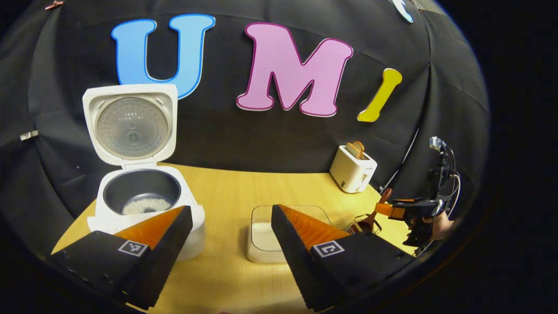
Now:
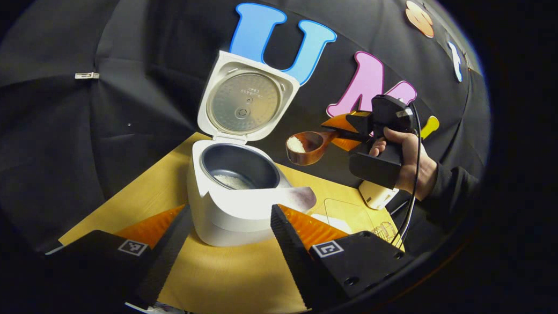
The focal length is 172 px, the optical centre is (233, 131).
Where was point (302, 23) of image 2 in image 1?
[172, 21]
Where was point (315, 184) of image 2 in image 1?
[266, 182]
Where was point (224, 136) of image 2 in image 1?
[131, 163]
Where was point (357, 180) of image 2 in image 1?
[325, 162]
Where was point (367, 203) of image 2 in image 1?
[343, 188]
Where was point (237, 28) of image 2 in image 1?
[117, 52]
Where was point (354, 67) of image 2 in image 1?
[251, 44]
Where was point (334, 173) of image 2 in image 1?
[292, 163]
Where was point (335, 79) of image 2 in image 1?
[231, 67]
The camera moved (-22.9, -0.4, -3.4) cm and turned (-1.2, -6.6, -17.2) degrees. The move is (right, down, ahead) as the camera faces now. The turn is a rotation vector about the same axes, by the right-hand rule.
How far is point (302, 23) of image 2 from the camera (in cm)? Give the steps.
In image 1: (172, 21)
Lens distortion: too large to triangulate
Depth by eye ≈ 40.3 cm
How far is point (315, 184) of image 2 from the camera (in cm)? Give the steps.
In image 1: (266, 182)
Lens distortion: too large to triangulate
Depth by eye ≈ 67.9 cm
